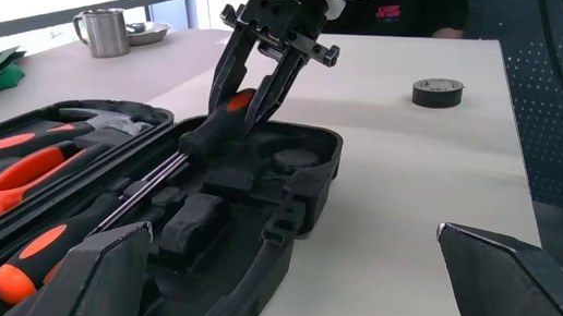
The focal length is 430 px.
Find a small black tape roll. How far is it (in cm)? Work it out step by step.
Pixel: (438, 92)
Edges: (412, 93), (462, 93)
Size in the image = 462 - 412 = 50 px
Real size: about 4.9 cm
Distance from the camera = focal length * real size / size in the image = 430 * 4.9 / 50 = 42.1 cm
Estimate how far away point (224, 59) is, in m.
0.29
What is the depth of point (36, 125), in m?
0.38
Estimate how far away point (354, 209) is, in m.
0.28
